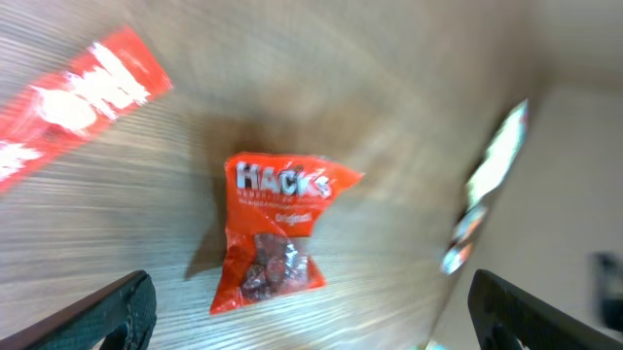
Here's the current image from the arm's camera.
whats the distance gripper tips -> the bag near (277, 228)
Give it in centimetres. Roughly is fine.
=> 14
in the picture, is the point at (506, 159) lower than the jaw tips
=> no
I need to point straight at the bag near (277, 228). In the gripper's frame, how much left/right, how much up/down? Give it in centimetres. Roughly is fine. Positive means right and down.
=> -3, 7
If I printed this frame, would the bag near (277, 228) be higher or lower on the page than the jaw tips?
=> higher
